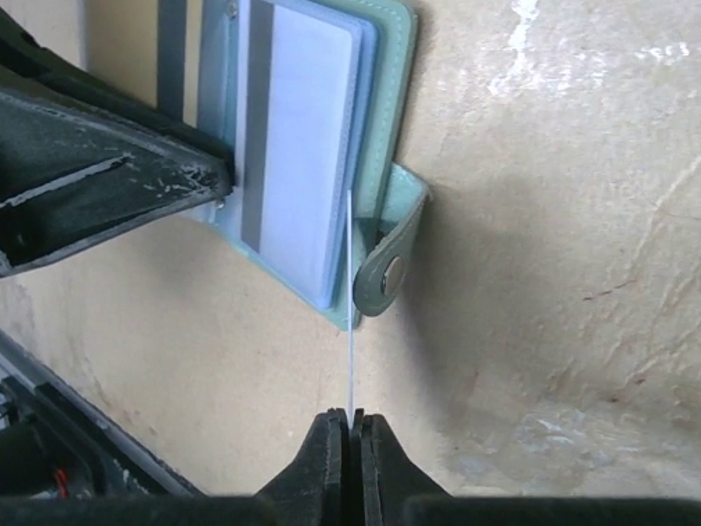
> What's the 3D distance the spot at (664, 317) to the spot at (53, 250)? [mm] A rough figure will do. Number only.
193
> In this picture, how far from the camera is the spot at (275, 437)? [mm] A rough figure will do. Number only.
264
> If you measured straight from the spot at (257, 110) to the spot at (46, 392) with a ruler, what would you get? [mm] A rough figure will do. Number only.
408
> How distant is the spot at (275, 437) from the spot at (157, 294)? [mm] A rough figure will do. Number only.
103
